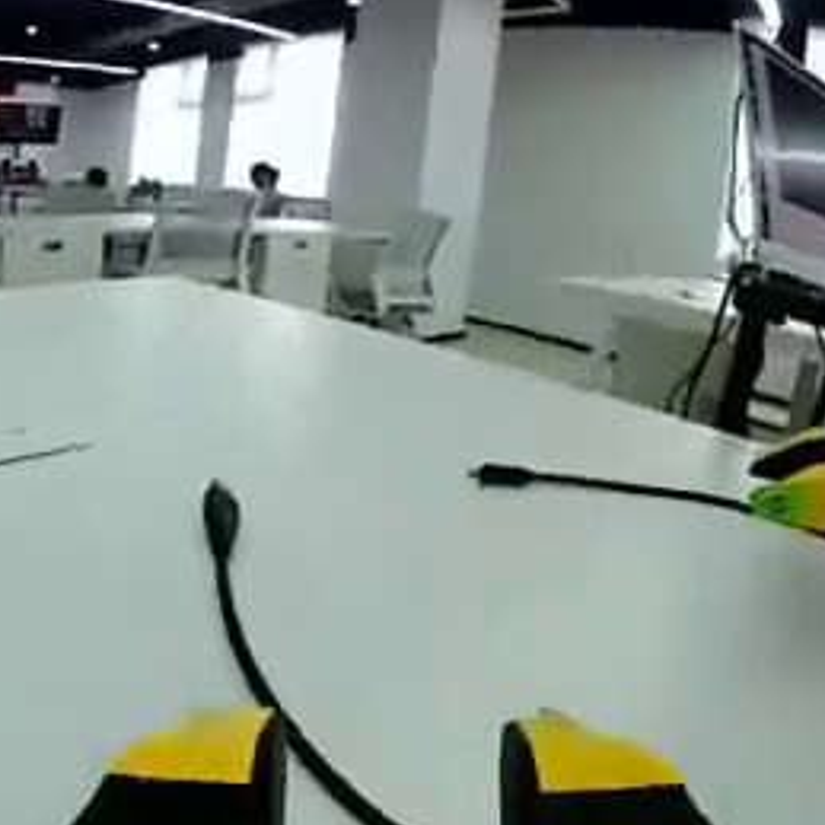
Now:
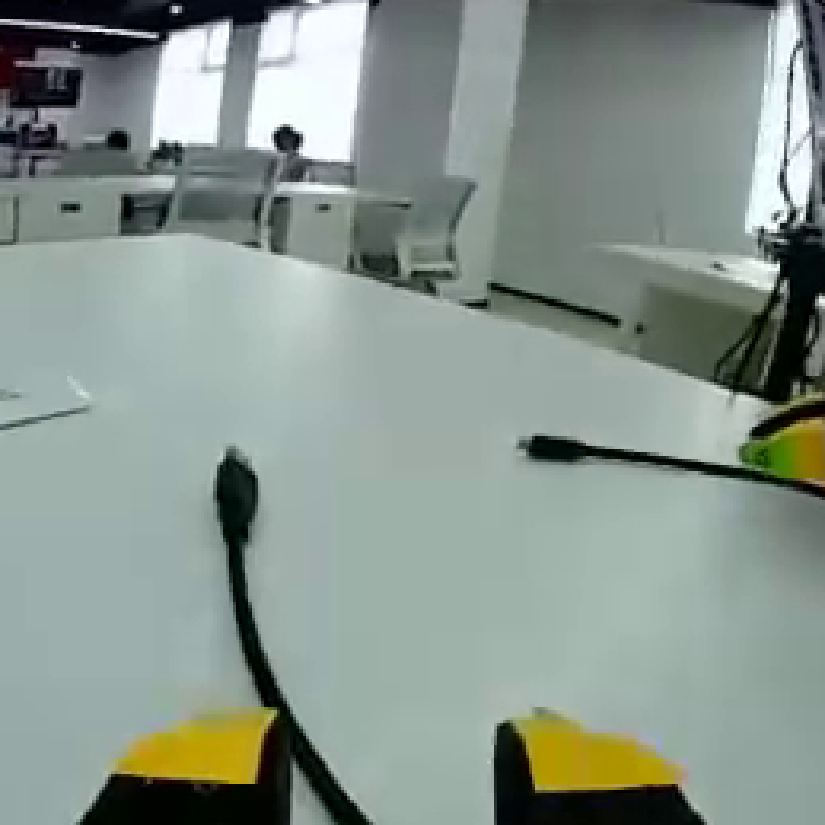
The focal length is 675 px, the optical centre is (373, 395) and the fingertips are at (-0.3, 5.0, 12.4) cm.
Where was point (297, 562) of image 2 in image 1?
[281, 580]
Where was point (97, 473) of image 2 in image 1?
[96, 505]
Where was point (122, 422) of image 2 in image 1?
[118, 458]
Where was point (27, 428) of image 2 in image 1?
[36, 463]
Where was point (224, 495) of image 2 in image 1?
[210, 520]
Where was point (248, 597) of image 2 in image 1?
[235, 608]
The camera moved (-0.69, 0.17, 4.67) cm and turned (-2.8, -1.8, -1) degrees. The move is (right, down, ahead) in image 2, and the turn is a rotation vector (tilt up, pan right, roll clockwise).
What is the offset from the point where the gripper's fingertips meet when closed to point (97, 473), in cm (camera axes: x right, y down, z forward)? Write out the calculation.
In image 1: (96, 505)
Lens distortion: too large to triangulate
Depth by eye ~ 27.8 cm
Right of the camera ~ -12.1 cm
Down from the camera ~ 3.4 cm
From the fingertips = (right, down, depth) - fingertips = (-12.1, 3.4, 27.8) - (-0.3, 5.0, 12.4) = (-11.8, -1.6, 15.4) cm
If I closed now, would that point be between the fingertips? no
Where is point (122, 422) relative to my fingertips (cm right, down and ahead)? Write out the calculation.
In image 1: (118, 458)
Lens distortion: too large to triangulate
Depth by eye ~ 33.1 cm
Right of the camera ~ -12.9 cm
Down from the camera ~ 1.4 cm
From the fingertips = (right, down, depth) - fingertips = (-12.9, 1.4, 33.1) - (-0.3, 5.0, 12.4) = (-12.6, -3.6, 20.7) cm
If I closed now, would that point be between the fingertips? no
